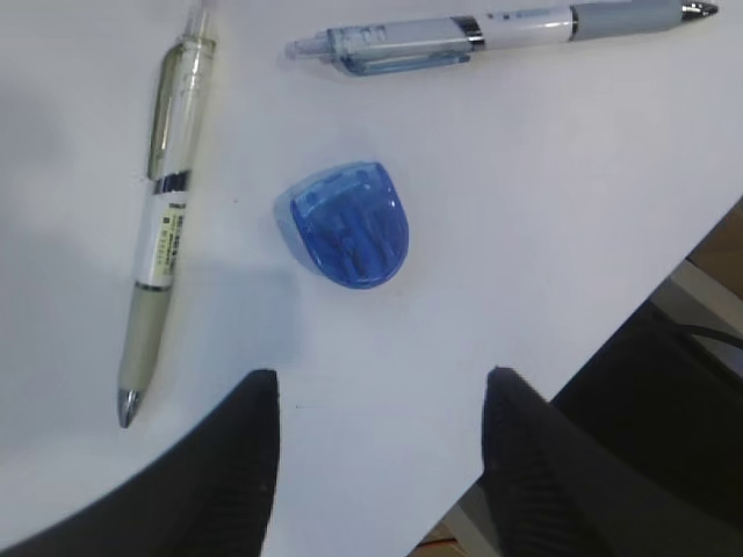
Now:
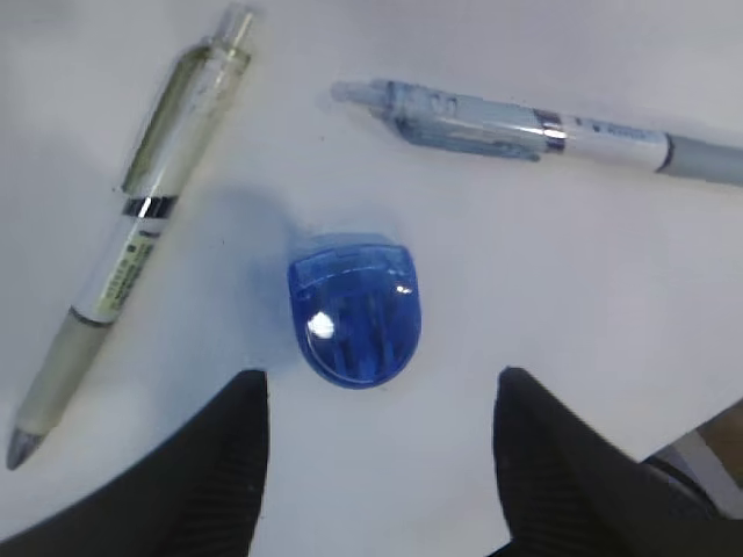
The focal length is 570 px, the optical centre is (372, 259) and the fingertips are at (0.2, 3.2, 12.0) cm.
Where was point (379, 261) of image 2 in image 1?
[359, 178]
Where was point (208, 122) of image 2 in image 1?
[197, 102]
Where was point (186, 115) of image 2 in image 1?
[178, 101]
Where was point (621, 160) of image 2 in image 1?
[536, 42]
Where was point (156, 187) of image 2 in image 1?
[172, 166]
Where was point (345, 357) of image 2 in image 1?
[353, 263]
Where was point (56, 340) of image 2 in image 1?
[131, 309]
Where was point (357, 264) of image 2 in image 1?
[343, 184]
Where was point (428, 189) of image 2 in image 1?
[386, 112]
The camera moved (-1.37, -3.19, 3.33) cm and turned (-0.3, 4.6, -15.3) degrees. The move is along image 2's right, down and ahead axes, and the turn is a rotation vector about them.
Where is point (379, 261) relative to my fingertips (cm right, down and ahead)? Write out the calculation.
Same point in image 1: (359, 178)
Lens distortion: small
Corrected for the turn = (359, 178) rotated by (0.3, -4.6, 15.3) degrees = (336, 168)
Disparity in y = 168 − 261 = -93 px
Pixels from centre = 168 − 259 = -91 px
Depth = (focal length × move down − pixels from centre × move ahead) ÷ disparity = (570 × (-3.19) − (-91) × 3.33) ÷ (-93) = (-1818.3 − (-303.03)) ÷ (-93) = -1515.27 ÷ (-93) = 16.3 cm
Right of the camera = (x − centre x) × depth ÷ focal length = (379 − 372) × 16.3 ÷ 570 = 0.2 cm
Down from the camera = (y − centre y) × depth ÷ focal length = (261 − 259) × 16.3 ÷ 570 = 0.1 cm
From the fingertips = (right, down, depth) − fingertips = (0.2, 0.1, 16.3) − (0.2, 3.2, 12.0) = (0.0, -3.1, 4.3) cm
Would the fingertips close on that exact spot? no
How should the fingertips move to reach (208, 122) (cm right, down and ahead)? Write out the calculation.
Same point in image 1: (197, 102)
Lens distortion: small
Corrected for the turn = (197, 102) rotated by (0.3, -4.6, 15.3) degrees = (196, 47)
Disparity in y = 47 − 122 = -75 px
Pixels from centre = 47 − 259 = -212 px
Depth = (focal length × move down − pixels from centre × move ahead) ÷ disparity = (570 × (-3.19) − (-212) × 3.33) ÷ (-75) = (-1818.3 − (-705.96)) ÷ (-75) = -1112.34 ÷ (-75) = 14.8 cm
Right of the camera = (x − centre x) × depth ÷ focal length = (208 − 372) × 14.8 ÷ 570 = -4.3 cm
Down from the camera = (y − centre y) × depth ÷ focal length = (122 − 259) × 14.8 ÷ 570 = -3.6 cm
From the fingertips = (right, down, depth) − fingertips = (-4.3, -3.6, 14.8) − (0.2, 3.2, 12.0) = (-4.5, -6.8, 2.8) cm
Would the fingertips close on that exact spot? no
